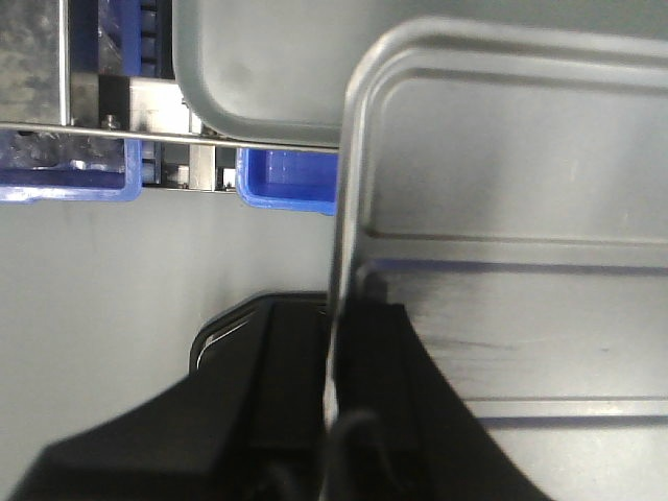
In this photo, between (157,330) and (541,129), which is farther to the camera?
(157,330)

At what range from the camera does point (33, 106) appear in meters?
0.24

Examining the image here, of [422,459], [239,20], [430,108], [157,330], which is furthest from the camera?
[157,330]

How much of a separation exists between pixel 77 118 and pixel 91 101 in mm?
13

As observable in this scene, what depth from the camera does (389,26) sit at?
0.26 metres

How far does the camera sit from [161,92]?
280 millimetres

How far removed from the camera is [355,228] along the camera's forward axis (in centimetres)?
12.6

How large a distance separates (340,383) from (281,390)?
1.2 centimetres

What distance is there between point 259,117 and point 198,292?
82.3 centimetres

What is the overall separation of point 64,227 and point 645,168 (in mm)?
1033

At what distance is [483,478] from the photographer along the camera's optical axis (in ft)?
0.20

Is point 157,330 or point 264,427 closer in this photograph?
point 264,427

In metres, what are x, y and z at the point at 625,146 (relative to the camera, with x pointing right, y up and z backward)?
(0.077, 0.021, -0.132)

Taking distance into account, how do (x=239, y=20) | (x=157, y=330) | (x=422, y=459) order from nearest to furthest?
(x=422, y=459) → (x=239, y=20) → (x=157, y=330)

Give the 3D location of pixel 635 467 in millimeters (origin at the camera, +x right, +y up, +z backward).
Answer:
(96, -73, -159)

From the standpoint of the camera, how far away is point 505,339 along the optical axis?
0.472ft

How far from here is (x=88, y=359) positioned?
1.01 metres

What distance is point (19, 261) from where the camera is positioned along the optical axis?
3.388 ft

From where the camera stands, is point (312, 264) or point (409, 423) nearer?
point (409, 423)

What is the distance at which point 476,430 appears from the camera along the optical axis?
0.07m

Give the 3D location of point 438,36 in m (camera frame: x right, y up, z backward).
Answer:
(0.026, 0.042, -0.114)

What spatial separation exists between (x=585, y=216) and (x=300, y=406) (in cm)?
9.7

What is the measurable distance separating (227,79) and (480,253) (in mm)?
160
